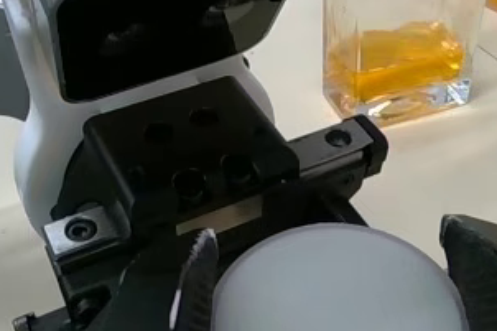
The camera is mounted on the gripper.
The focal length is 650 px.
1. Which of the white cap near x=328, y=308 or the yellow-orange liquid could a straight wire from the camera reach only using the longer length?
the yellow-orange liquid
2. If the white cap near x=328, y=308 and the yellow-orange liquid swapped places, would the white cap near x=328, y=308 end up closer to the camera than it is now?
no
3. Starting at the middle of the photo, does the path to the white cap near x=328, y=308 head towards or away from the right border?
towards
4. Working up from the photo's lower edge, would the white cap near x=328, y=308 be met sooner than the yellow-orange liquid?
yes
